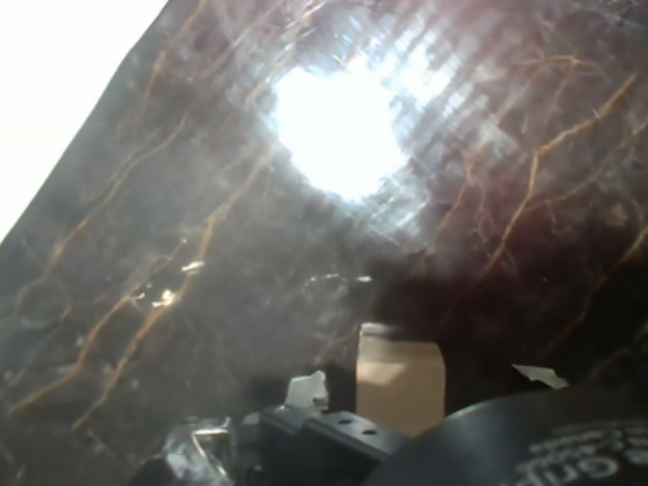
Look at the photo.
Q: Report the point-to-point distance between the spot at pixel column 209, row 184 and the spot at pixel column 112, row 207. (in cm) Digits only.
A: 4.0
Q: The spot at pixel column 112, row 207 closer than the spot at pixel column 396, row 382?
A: no
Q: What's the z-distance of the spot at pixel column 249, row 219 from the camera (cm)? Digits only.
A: 23.7
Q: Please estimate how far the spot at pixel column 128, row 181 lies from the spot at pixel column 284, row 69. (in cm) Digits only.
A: 7.5
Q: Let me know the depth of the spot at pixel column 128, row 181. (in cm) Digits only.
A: 24.0
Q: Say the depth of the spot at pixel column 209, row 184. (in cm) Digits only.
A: 23.8
